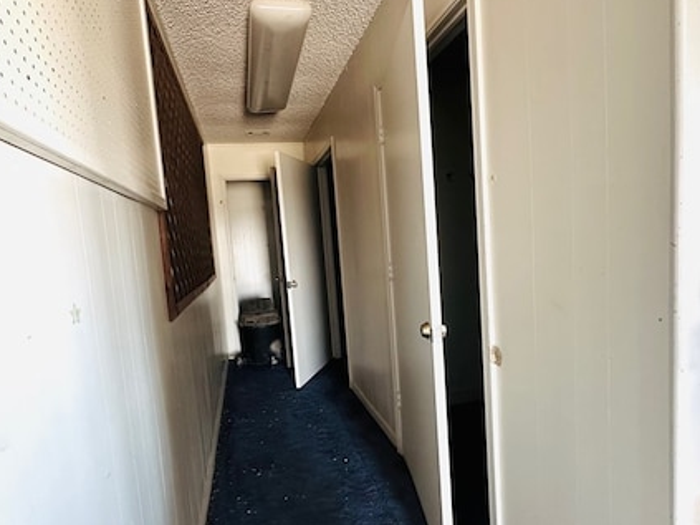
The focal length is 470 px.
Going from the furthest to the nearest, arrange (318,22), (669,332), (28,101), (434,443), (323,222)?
(323,222)
(318,22)
(434,443)
(669,332)
(28,101)

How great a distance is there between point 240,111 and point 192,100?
0.46m

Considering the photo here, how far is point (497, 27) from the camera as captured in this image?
53.4 inches

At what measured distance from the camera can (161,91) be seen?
2.11 meters

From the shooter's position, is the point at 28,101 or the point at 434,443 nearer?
the point at 28,101

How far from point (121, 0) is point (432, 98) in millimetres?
2014

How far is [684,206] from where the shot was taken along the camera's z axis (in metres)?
0.88

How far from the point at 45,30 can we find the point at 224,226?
400cm

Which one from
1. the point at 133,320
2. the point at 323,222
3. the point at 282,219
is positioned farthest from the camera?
the point at 323,222

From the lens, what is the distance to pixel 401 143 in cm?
185

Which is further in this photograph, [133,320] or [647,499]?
[133,320]

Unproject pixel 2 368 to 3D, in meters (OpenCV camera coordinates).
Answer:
(-0.46, 0.14, 0.61)

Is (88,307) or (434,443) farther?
(434,443)

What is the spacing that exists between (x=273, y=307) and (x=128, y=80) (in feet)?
12.3

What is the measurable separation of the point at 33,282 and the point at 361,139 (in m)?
2.30

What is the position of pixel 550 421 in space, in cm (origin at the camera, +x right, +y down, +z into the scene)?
(56, 44, 128)

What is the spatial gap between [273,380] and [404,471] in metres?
1.86

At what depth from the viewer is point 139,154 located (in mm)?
1569

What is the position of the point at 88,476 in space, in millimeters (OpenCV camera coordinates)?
(-487, 399, 852)

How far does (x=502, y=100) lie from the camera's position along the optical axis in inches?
54.0

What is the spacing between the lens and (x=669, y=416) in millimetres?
927

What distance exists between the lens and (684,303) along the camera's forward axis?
89cm

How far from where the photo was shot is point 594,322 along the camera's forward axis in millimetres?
1098
